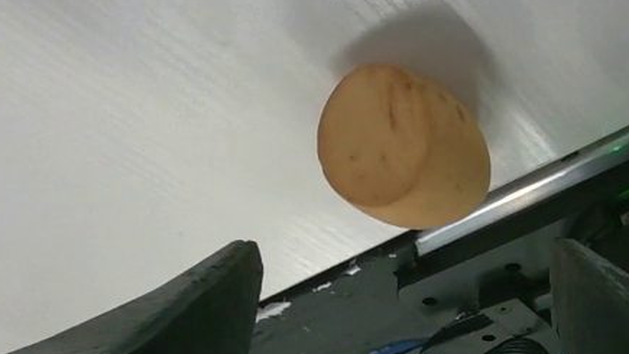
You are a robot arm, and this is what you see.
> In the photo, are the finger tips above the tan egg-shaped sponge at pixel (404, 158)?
No.
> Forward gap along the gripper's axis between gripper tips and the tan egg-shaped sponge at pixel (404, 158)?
0.021 m or so.
